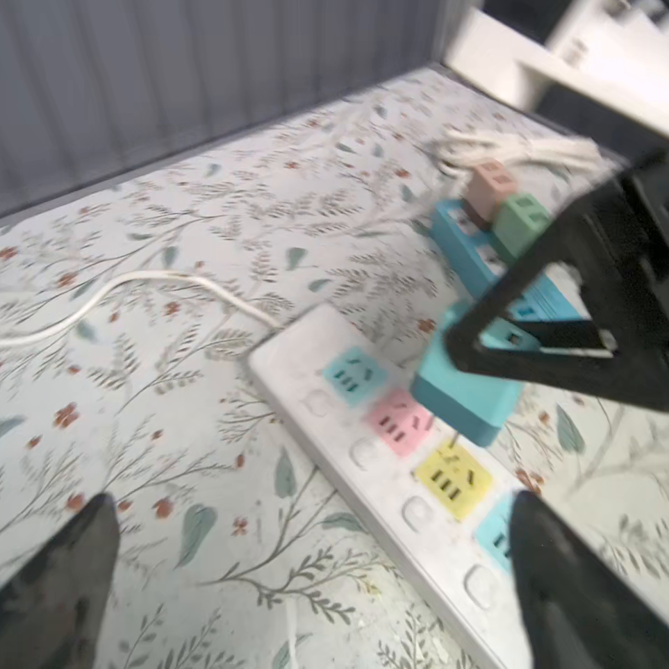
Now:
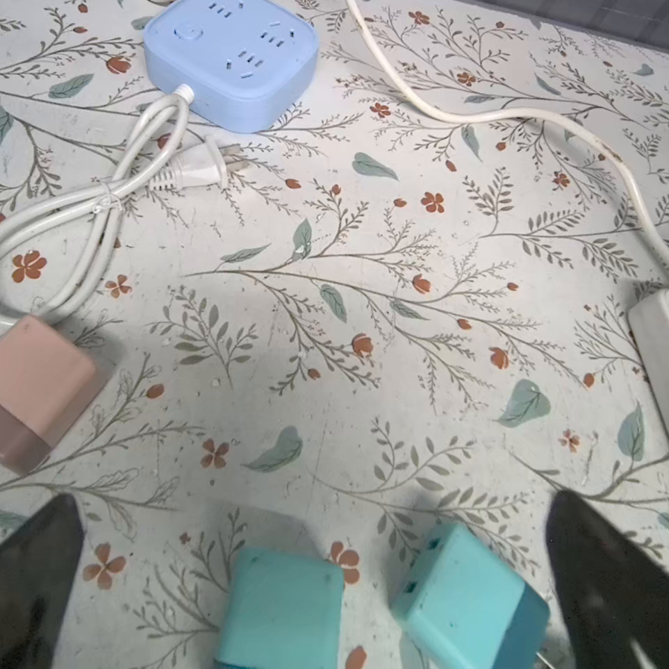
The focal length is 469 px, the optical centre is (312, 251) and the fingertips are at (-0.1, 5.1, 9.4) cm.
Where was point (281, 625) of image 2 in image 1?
out of view
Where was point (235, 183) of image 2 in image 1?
out of view
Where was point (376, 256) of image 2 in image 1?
[24, 513]
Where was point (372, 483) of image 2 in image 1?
out of view
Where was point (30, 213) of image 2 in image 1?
out of view
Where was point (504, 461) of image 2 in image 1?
[192, 596]
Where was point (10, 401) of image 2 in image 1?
out of view
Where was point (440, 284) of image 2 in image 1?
[92, 487]
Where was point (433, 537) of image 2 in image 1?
out of view
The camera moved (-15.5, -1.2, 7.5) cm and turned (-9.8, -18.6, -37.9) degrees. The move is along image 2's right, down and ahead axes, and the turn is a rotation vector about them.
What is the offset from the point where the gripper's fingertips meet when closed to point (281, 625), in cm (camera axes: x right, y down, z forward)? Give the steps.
Match in image 1: out of view, so can't triangulate
Depth by eye ≈ 16.2 cm
Right of the camera ≈ -1.1 cm
Down from the camera ≈ 12.1 cm
Offset = (right, down, depth) - fingertips = (-1.1, 12.1, 16.2) - (-0.1, 5.1, 9.4) = (-1.0, 7.0, 6.8) cm
If I closed now, would that point be between the fingertips? no
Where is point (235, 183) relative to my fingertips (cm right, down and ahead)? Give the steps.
Match in image 1: out of view, so can't triangulate
Depth by eye ≈ 28.6 cm
Right of the camera ≈ -4.7 cm
Down from the camera ≈ -3.9 cm
Offset = (right, down, depth) - fingertips = (-4.7, -3.9, 28.6) - (-0.1, 5.1, 9.4) = (-4.6, -9.0, 19.2) cm
If I closed now, would that point be between the fingertips? no
